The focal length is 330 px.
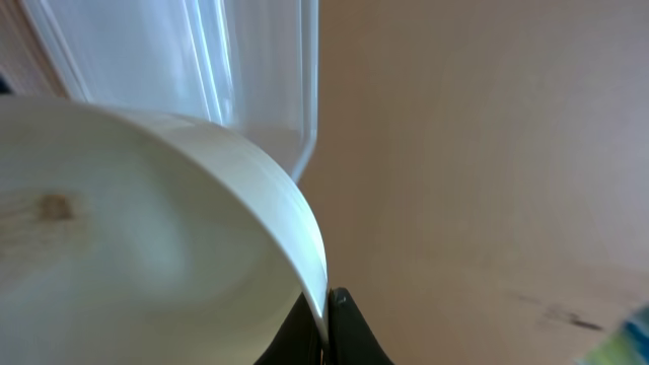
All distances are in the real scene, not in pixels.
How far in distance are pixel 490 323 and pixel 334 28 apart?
2.732ft

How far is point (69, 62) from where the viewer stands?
7.70 inches

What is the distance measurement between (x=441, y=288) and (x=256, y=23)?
768 millimetres

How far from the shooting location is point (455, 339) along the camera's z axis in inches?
38.11

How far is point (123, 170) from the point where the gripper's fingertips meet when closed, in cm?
7.6

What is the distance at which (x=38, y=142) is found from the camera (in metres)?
0.09

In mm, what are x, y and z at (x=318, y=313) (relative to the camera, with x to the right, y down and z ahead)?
(-1, 27, 69)

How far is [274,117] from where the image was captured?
38.8 centimetres

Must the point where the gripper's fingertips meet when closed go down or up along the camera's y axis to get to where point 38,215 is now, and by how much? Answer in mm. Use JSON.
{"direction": "up", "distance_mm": 23}

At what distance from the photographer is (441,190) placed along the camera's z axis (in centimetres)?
66.1

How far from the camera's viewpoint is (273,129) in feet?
1.30

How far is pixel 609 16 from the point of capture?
0.42m

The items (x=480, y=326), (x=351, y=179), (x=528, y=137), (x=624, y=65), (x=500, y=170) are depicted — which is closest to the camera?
(x=624, y=65)

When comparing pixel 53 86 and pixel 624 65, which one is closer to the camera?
pixel 53 86

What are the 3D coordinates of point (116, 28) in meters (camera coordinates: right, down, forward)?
(-0.142, -0.105, 0.221)

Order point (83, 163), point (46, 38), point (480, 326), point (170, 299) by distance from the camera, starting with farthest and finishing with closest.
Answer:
1. point (480, 326)
2. point (46, 38)
3. point (170, 299)
4. point (83, 163)

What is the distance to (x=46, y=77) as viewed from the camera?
0.19m

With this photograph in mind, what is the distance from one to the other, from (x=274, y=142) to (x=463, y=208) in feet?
1.49

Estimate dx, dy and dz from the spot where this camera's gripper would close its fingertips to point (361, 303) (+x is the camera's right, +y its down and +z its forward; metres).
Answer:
(0.110, 0.333, 0.910)

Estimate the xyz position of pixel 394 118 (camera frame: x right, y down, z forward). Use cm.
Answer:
(12.5, -11.8, 59.5)

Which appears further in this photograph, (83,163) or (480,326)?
(480,326)

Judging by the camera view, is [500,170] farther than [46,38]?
Yes

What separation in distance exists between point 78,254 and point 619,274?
878 millimetres

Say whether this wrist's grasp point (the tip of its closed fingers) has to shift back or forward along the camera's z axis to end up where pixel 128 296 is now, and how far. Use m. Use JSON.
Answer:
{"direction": "forward", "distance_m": 0.029}

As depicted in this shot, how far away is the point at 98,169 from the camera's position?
4.13 inches

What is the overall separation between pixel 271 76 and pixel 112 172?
0.28m

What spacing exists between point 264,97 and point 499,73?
0.36 m
